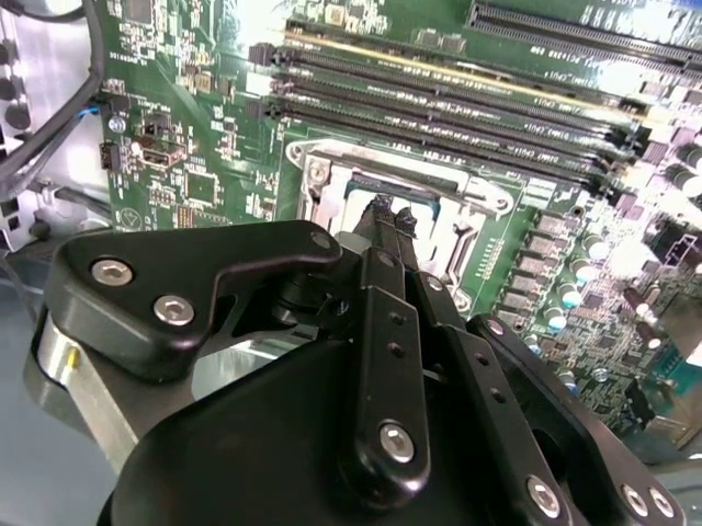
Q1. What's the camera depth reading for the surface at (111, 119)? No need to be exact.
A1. 0.20 m

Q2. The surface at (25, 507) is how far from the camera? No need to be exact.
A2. 0.17 m

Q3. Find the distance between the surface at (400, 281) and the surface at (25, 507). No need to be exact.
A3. 0.17 m

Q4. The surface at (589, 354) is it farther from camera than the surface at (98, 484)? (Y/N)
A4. Y

